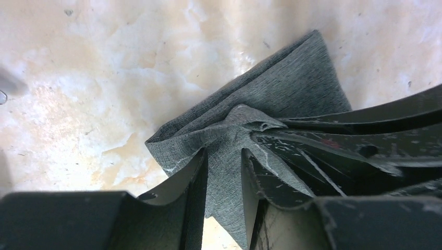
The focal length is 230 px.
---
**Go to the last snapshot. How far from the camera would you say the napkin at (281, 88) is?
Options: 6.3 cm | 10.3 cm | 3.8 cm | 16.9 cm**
16.9 cm

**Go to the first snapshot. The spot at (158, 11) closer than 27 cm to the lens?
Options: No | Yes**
Yes

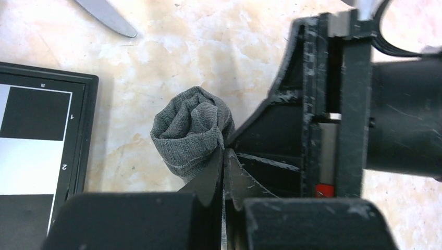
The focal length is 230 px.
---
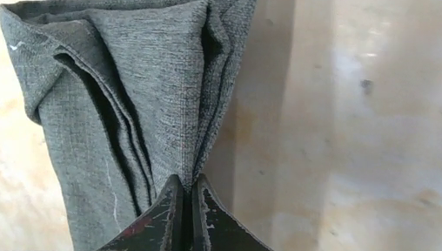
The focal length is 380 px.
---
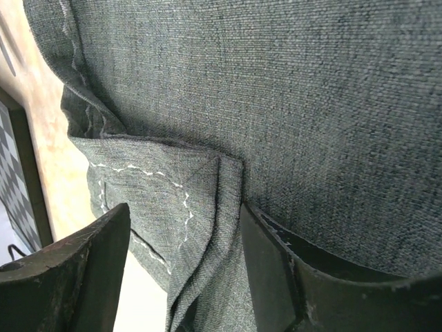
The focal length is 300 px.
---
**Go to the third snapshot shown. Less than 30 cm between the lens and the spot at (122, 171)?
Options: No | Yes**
Yes

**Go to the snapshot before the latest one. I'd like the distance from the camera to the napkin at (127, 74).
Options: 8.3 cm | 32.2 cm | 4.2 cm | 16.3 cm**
16.3 cm

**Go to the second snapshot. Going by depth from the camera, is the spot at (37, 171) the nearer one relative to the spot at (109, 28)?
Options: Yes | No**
Yes

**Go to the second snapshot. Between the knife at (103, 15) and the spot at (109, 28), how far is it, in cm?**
1.1 cm

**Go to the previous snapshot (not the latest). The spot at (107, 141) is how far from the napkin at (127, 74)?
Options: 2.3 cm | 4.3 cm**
4.3 cm

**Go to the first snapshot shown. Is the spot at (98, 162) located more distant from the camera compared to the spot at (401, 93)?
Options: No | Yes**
No

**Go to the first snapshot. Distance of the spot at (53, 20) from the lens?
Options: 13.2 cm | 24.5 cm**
13.2 cm

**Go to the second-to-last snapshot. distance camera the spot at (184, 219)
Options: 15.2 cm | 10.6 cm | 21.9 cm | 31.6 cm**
10.6 cm

